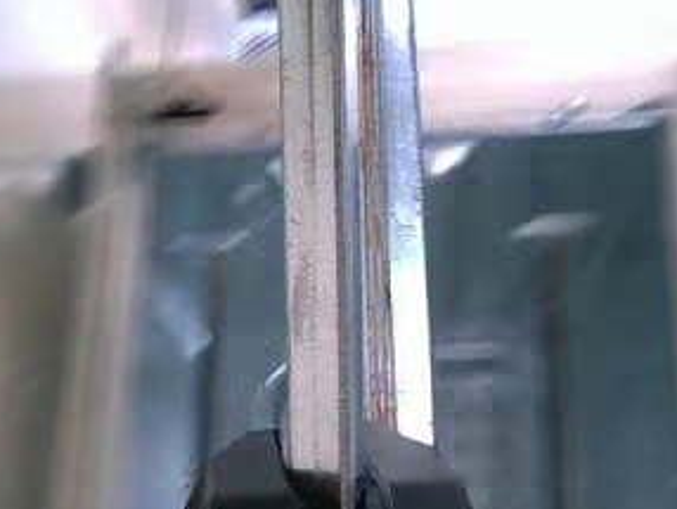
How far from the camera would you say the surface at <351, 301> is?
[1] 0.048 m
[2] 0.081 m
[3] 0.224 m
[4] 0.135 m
[2]
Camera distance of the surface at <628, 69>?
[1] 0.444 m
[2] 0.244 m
[2]
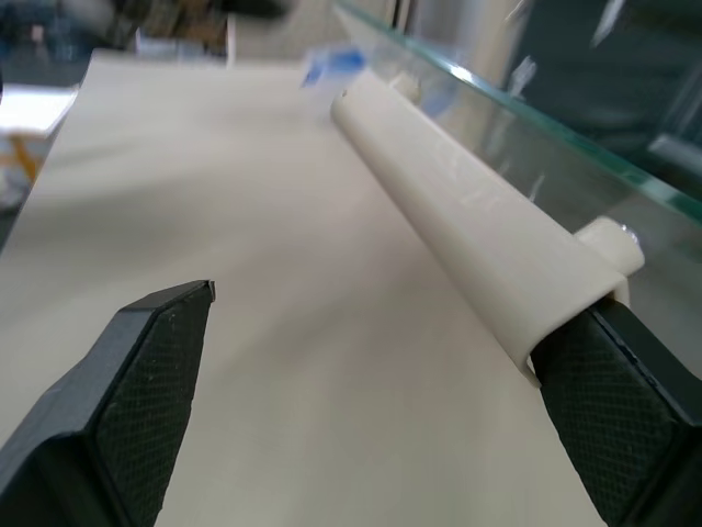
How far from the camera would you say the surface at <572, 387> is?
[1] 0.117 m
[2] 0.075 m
[2]
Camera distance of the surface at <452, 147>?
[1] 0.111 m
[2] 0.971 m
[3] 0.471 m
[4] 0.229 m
[1]
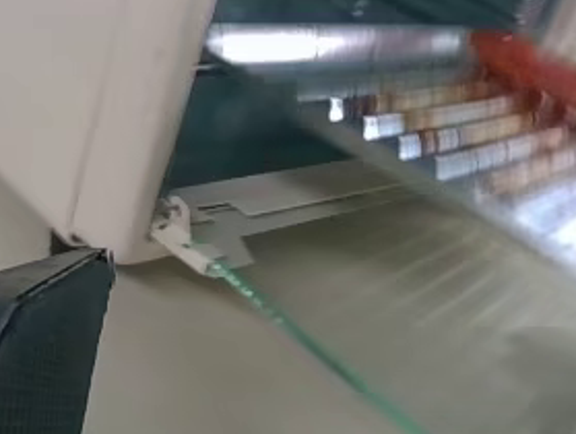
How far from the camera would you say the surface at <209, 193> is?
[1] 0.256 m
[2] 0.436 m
[1]
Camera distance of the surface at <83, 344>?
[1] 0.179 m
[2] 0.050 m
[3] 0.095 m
[3]
